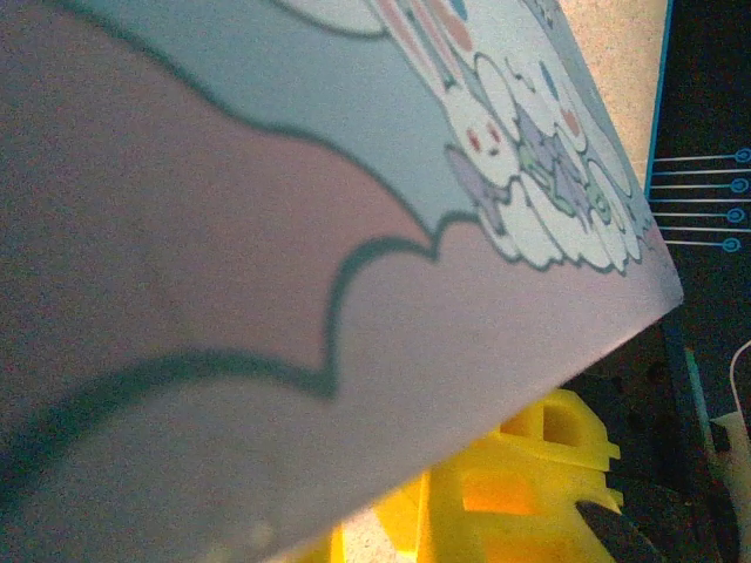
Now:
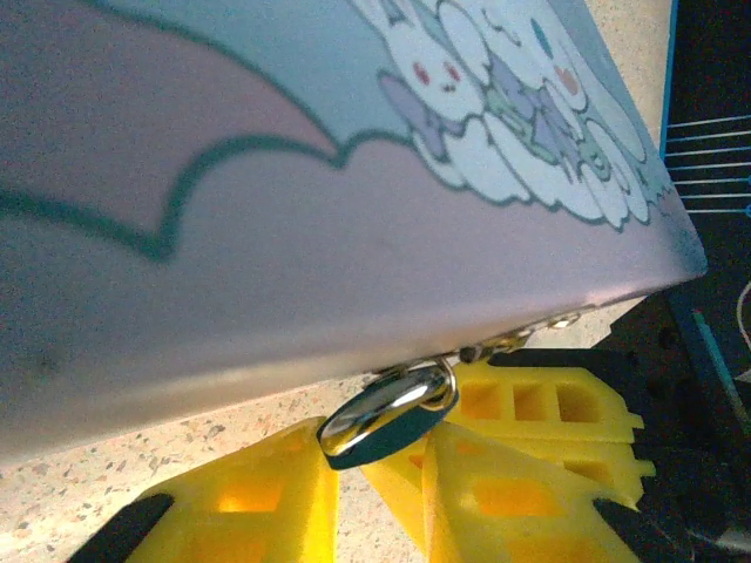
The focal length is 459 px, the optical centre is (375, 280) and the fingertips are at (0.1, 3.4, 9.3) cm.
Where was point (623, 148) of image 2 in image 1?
[615, 185]
